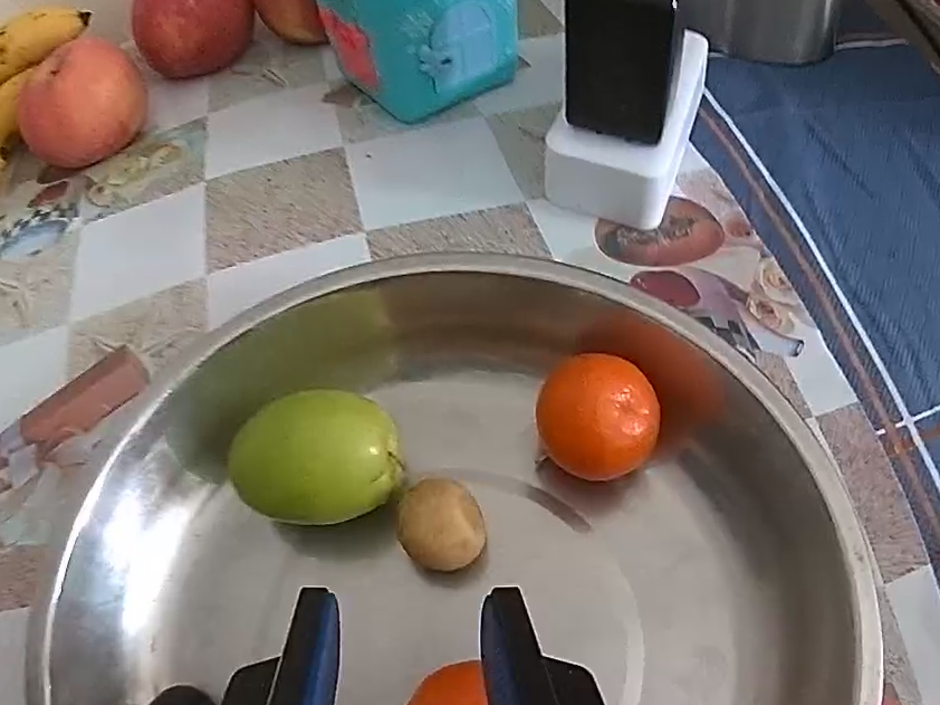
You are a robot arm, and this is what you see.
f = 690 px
[request] Which is wider when you consider the real objects, the green fruit at [316, 458] or the small brown fruit at [440, 530]?
[reply] green fruit
[request] In which horizontal direction must the steel bowl at [713, 584] be translated to be centred in the frame?
[reply] left
[request] To reach the steel bowl at [713, 584] in this image, which way should the green fruit at [316, 458] go vertically?
[reply] down
[request] Imagine sliding the green fruit at [316, 458] to where the small brown fruit at [440, 530] is: how far left/right, up/down and forward/back does it go, by the camera's axes? [mm]
[reply] right 34, down 20, back 0
